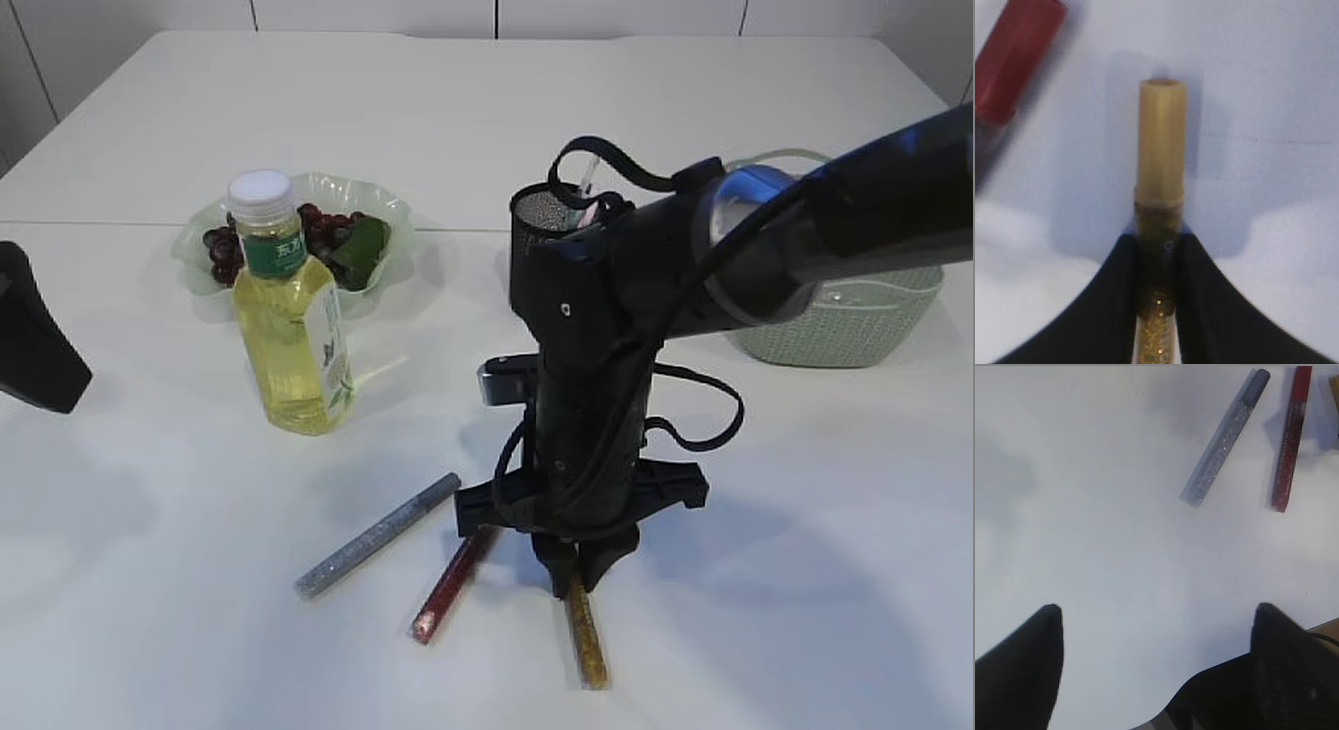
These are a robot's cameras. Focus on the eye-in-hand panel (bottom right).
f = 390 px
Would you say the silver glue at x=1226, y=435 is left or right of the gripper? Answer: right
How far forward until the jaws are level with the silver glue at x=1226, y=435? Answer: 234 millimeters
